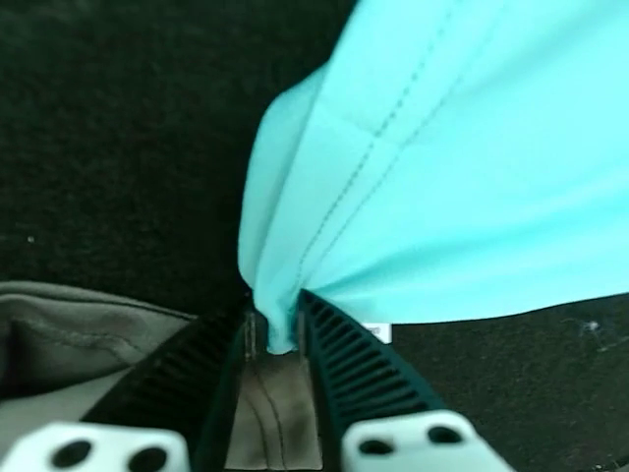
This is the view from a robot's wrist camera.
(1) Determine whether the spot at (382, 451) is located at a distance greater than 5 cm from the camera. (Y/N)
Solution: Y
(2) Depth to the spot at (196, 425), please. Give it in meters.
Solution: 0.081 m
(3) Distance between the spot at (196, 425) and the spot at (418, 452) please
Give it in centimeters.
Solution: 3.9 cm
